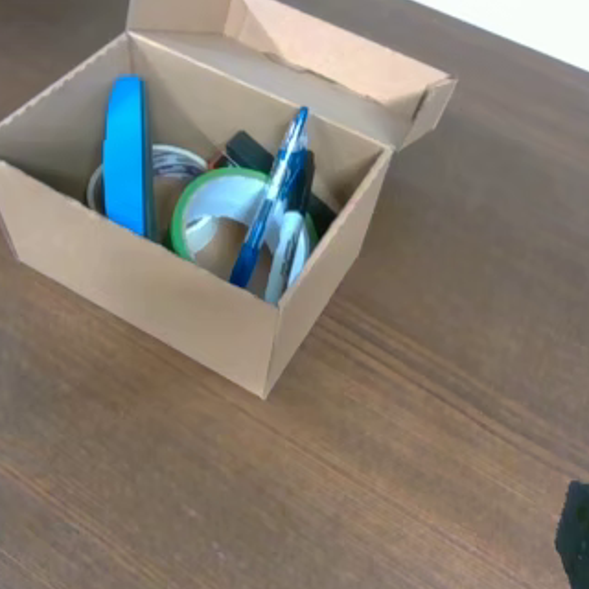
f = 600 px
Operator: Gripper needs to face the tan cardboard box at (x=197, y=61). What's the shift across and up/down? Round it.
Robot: Left 5 cm; up 5 cm
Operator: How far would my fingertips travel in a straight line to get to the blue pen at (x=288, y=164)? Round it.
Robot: 29 cm
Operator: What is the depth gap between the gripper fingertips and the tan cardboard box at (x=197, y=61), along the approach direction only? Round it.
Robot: 33 cm
